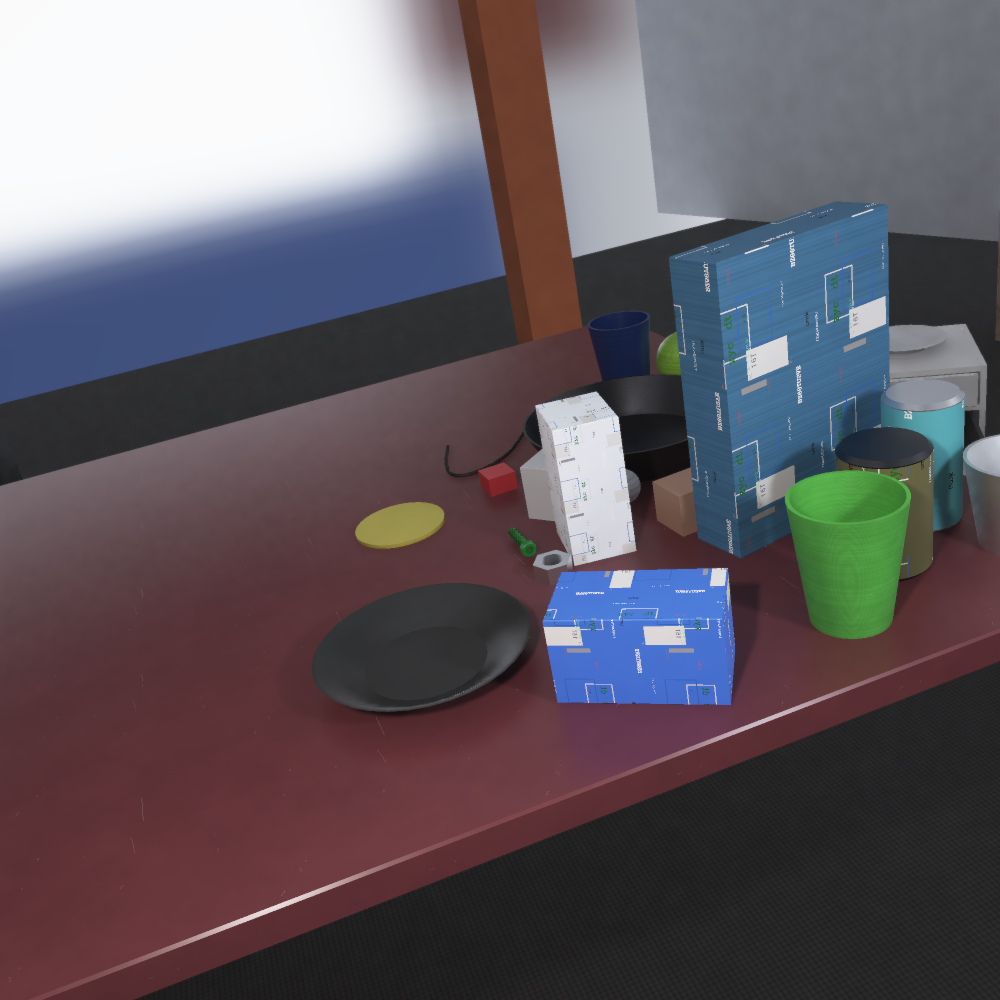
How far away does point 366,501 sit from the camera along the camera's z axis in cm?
115.5

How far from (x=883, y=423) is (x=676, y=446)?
23.0cm

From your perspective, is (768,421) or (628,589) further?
(768,421)

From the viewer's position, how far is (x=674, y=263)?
0.824 meters

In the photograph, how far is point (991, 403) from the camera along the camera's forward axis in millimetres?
2895

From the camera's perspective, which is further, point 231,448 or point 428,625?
point 231,448

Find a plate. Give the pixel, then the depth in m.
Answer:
[421, 647], 0.849 m

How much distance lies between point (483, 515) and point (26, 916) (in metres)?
0.567

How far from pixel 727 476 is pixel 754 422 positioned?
0.052 metres

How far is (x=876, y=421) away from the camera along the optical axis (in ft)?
3.065

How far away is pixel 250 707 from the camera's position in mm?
821

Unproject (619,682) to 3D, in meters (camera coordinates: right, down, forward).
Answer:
(0.087, 0.133, 0.731)

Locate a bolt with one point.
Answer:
(523, 543)

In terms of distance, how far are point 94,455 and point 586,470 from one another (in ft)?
11.329

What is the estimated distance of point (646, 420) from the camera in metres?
1.215

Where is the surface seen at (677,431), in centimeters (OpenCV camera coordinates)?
(20.7, -8.0, 116.8)

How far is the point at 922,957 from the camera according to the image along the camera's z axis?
1.354m

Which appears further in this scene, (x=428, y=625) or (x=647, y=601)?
(x=428, y=625)

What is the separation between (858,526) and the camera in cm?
70.5
